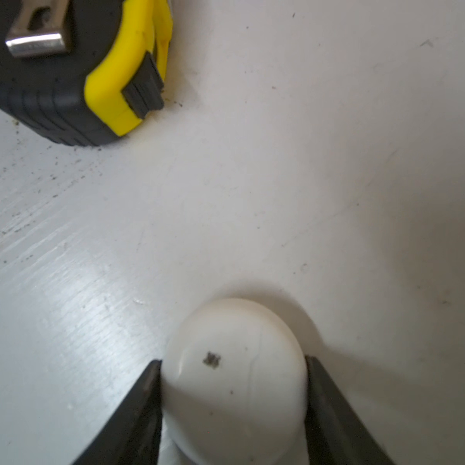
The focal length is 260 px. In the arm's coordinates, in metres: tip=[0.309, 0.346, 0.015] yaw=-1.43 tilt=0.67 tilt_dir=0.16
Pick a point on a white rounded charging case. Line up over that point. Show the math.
White rounded charging case: pixel (235, 386)
Spot straight below the gripper: (229, 374)
Error right in the picture ~ 0.002 m
Error up in the picture ~ -0.001 m
Picture right, in the arm's axes = (cos(yaw), sin(yaw)) = (cos(-1.43), sin(-1.43)) = (0.140, -0.990)
Picture up, in the arm's axes = (-sin(yaw), cos(yaw)) = (0.990, 0.140)
Move = error right * picture right + error up * picture up = 0.002 * (0.140, -0.990) + (-0.001) * (0.990, 0.140) = (-0.001, -0.002) m
Goal = tip + move = (0.309, 0.346) + (-0.001, -0.002) = (0.308, 0.344) m
Length of the move = sqrt((-0.001)**2 + (-0.002)**2) = 0.002 m
Lined up before moving (within 0.02 m)? 0.002 < 0.02, so yes
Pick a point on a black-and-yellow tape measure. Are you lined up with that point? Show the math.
Black-and-yellow tape measure: pixel (68, 73)
Spot straight below the gripper: (229, 374)
Error right in the picture ~ -0.055 m
Error up in the picture ~ 0.097 m
Picture right, in the arm's axes = (cos(yaw), sin(yaw)) = (cos(-1.43), sin(-1.43)) = (0.140, -0.990)
Picture up, in the arm's axes = (-sin(yaw), cos(yaw)) = (0.990, 0.140)
Move = error right * picture right + error up * picture up = -0.055 * (0.140, -0.990) + 0.097 * (0.990, 0.140) = (0.088, 0.068) m
Goal = tip + move = (0.309, 0.346) + (0.088, 0.068) = (0.397, 0.414) m
Length of the move = sqrt(0.088**2 + 0.068**2) = 0.111 m
Lined up (within 0.02 m)? 0.111 >= 0.02, so no
